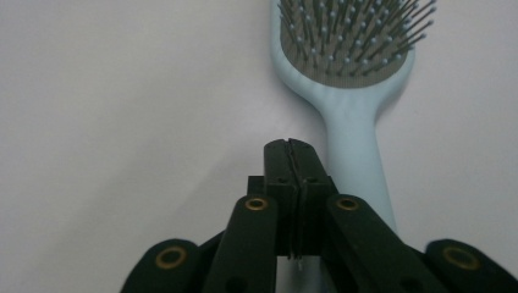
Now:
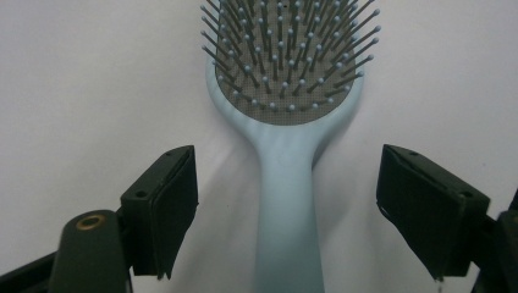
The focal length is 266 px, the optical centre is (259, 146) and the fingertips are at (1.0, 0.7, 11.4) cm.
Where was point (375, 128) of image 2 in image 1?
[424, 101]
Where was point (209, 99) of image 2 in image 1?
[271, 71]
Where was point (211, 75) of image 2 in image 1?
[278, 47]
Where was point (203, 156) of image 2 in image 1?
[265, 124]
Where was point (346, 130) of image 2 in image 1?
[397, 102]
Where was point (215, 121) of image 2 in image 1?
[275, 93]
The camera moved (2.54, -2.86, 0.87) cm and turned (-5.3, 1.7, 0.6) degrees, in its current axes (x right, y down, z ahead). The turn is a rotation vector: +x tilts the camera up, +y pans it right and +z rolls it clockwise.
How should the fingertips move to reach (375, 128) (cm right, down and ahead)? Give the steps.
Match in image 1: (424, 101)
Lens distortion: small
Without the rotation = (424, 101) rotated by (5.3, -1.7, -0.6) degrees = (416, 75)
Shift in y = 75 - 128 = -53 px
Pixels from centre = 75 - 146 = -71 px
Depth = (focal length * move down - pixels from centre * move ahead) / shift = (266 * (-2.86) - (-71) * 0.87) / (-53) = (-760.76 - (-61.77)) / (-53) = -698.99 / (-53) = 13.2 cm
Right of the camera = (x - centre x) * depth / focal length = (375 - 259) * 13.2 / 266 = 5.8 cm
Down from the camera = (y - centre y) * depth / focal length = (128 - 146) * 13.2 / 266 = -0.9 cm
Offset = (right, down, depth) - fingertips = (5.8, -0.9, 13.2) - (1.0, 0.7, 11.4) = (4.8, -1.6, 1.8) cm
Would closing now pinch that exact spot? no
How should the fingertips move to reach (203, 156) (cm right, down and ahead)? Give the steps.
Match in image 1: (265, 124)
Lens distortion: small
Without the rotation = (265, 124) rotated by (5.3, -1.7, -0.6) degrees = (257, 99)
Shift in y = 99 - 156 = -57 px
Pixels from centre = 99 - 146 = -47 px
Depth = (focal length * move down - pixels from centre * move ahead) / shift = (266 * (-2.86) - (-47) * 0.87) / (-57) = (-760.76 - (-40.89)) / (-57) = -719.87 / (-57) = 12.6 cm
Right of the camera = (x - centre x) * depth / focal length = (203 - 259) * 12.6 / 266 = -2.7 cm
Down from the camera = (y - centre y) * depth / focal length = (156 - 146) * 12.6 / 266 = 0.5 cm
Offset = (right, down, depth) - fingertips = (-2.7, 0.5, 12.6) - (1.0, 0.7, 11.4) = (-3.7, -0.2, 1.2) cm
Would closing now pinch that exact spot? maybe
